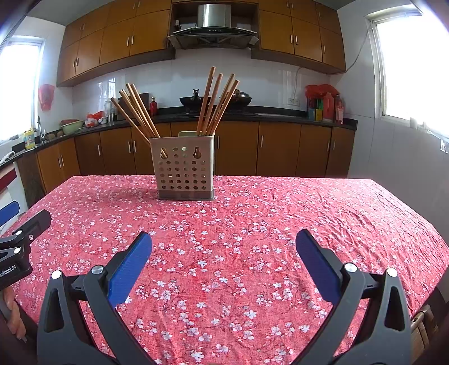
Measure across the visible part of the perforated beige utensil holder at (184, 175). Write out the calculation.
Real size ≈ 12.7 cm
Edge pixels: (153, 165), (213, 165)
Size in pixels = 213 - 153 = 60 px
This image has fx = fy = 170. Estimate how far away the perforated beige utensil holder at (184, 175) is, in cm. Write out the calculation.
Distance = focal length · real size / size in pixels = 170 · 12.7 / 60 = 36.0 cm
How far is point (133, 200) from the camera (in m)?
0.368
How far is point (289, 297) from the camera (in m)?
0.165
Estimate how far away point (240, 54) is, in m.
1.601
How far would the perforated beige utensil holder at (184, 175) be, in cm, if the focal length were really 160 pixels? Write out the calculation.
Distance = focal length · real size / size in pixels = 160 · 12.7 / 60 = 33.9 cm
